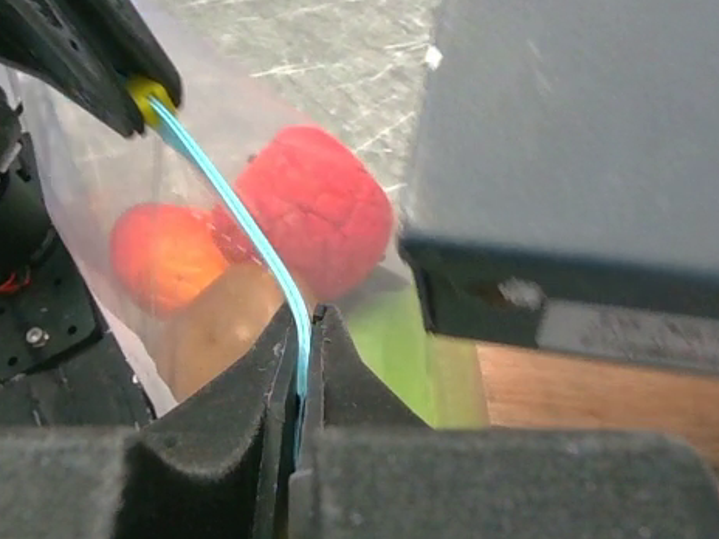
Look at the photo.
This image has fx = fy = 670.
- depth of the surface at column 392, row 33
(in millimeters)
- 516 millimeters.
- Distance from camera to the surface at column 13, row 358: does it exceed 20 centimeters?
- Yep.
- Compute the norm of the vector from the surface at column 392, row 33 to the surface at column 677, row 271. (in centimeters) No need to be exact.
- 48 centimeters.
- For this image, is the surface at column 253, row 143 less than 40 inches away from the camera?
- Yep.
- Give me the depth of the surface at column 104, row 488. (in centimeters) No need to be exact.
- 3 centimeters.
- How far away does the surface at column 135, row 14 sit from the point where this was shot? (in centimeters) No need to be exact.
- 15 centimeters.
